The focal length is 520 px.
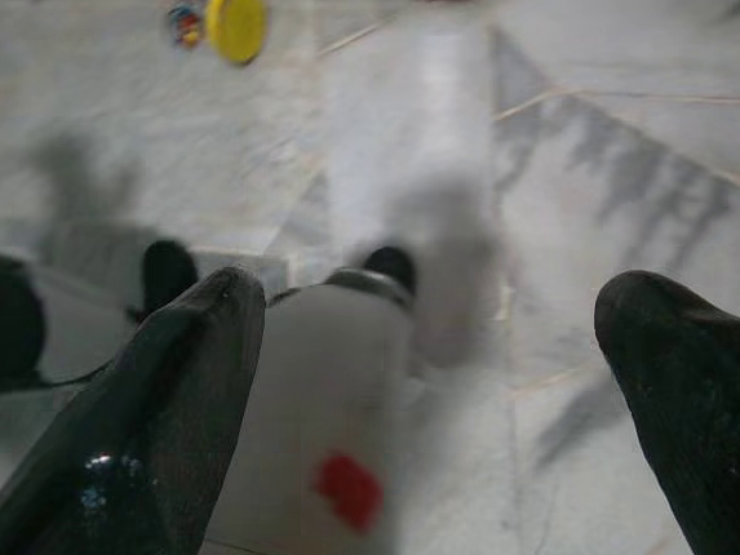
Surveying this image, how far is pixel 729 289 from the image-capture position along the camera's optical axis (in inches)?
23.41

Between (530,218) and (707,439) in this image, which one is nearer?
(707,439)

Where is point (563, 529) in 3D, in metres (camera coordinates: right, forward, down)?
(0.230, 0.621, 0.300)

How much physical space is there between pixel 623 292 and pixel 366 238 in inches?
21.51

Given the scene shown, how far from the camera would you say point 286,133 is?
25.24 inches

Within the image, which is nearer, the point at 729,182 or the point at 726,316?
the point at 726,316

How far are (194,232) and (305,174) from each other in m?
0.161

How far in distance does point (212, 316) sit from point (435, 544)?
26.11 inches

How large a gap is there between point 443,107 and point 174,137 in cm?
33.9

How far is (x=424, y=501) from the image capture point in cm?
64.5

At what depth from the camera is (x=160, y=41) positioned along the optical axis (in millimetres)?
652

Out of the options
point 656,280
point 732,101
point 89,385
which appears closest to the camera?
point 89,385

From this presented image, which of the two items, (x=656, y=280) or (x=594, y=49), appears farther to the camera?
(x=594, y=49)

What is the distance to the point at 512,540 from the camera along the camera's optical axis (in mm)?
634

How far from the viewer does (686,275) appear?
601 mm

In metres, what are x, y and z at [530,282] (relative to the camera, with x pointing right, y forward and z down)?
(0.190, 0.615, 0.005)

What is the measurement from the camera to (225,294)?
86 mm

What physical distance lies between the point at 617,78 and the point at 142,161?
592 millimetres

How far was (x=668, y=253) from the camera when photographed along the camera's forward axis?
1.973 ft

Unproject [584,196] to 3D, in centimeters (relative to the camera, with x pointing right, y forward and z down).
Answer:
(25.3, 60.6, -9.5)

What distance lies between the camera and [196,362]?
0.230 feet

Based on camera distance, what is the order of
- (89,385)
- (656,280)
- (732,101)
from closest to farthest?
(89,385) → (656,280) → (732,101)

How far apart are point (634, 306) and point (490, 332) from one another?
54.5 cm
